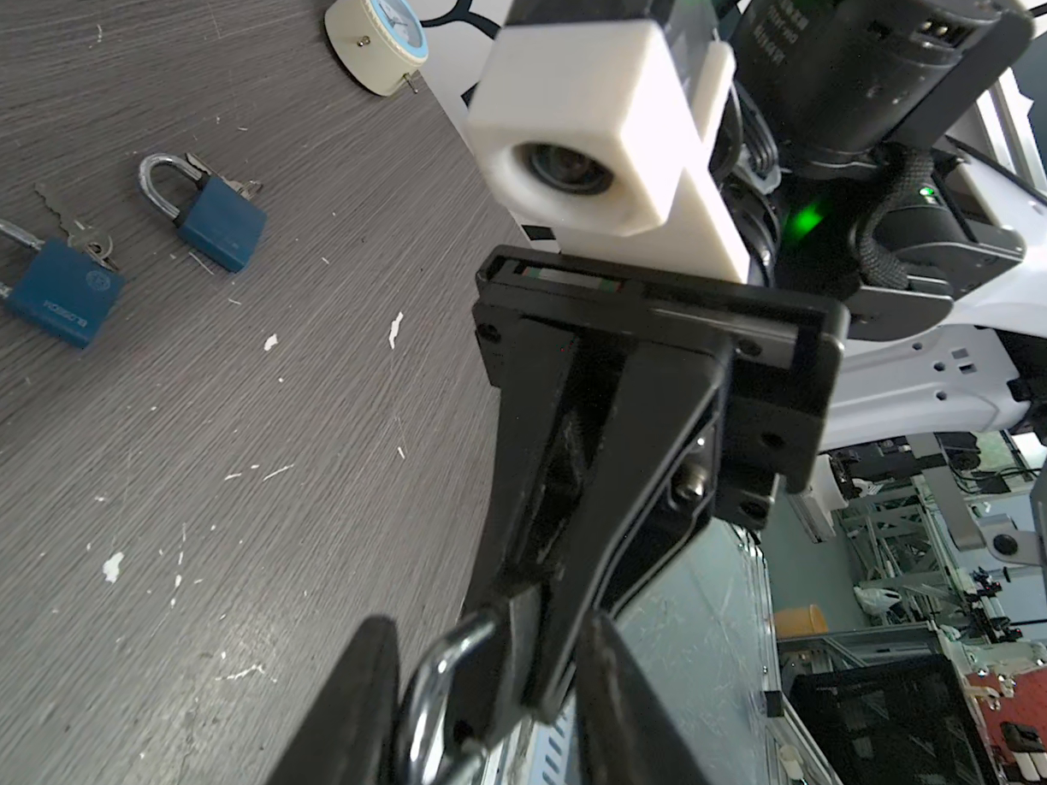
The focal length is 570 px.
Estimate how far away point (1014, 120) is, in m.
0.522
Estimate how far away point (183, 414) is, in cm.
29.0
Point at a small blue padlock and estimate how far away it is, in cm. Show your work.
Position in the image: (63, 296)
Opposite edges: (9, 310), (45, 241)
Span in the image = √((45 − 9)² + (310 − 241)²) = 78 px
True span ≈ 3.2 cm
Depth = focal length × true span ÷ span in the image = 570 × 3.2 ÷ 78 = 23.4 cm
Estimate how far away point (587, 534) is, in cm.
12.7
